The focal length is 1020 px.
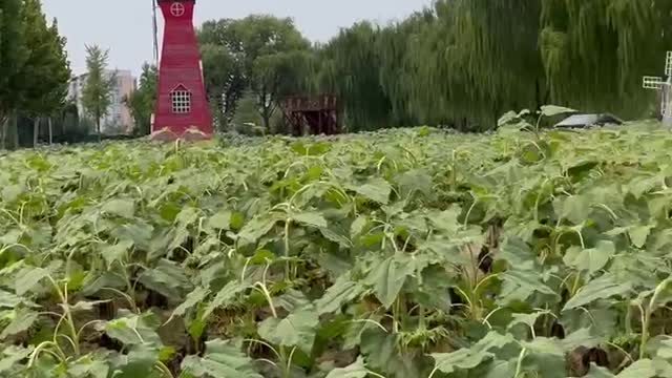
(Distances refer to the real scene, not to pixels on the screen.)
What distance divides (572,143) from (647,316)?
6.71 ft

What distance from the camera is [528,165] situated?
246 centimetres

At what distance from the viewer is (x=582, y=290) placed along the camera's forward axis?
3.97ft

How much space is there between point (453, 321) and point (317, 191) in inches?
23.2

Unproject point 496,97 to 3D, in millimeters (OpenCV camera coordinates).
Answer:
(2833, -1625, 17969)

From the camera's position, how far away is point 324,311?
1.28m

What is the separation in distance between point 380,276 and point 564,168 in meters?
0.90

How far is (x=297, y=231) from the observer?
1.64 m

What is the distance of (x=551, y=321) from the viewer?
135 centimetres

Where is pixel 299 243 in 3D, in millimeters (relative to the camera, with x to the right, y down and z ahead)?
(-58, 87, 1629)

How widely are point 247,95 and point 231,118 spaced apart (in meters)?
1.94

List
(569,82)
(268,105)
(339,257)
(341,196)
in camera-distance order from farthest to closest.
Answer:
1. (268,105)
2. (569,82)
3. (341,196)
4. (339,257)

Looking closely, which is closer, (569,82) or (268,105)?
(569,82)

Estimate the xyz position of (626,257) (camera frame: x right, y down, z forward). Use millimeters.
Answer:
(368, 87, 1286)

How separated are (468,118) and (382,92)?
12272mm

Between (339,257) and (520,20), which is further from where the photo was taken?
(520,20)

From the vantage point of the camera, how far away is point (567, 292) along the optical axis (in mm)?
1409

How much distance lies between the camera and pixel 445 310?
1.27m

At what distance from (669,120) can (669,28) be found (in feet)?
11.1

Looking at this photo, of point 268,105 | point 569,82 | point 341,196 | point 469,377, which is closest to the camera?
point 469,377

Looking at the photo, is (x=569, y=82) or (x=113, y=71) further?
(x=113, y=71)

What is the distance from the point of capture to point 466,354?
3.44ft

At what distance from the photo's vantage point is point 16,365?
117 centimetres
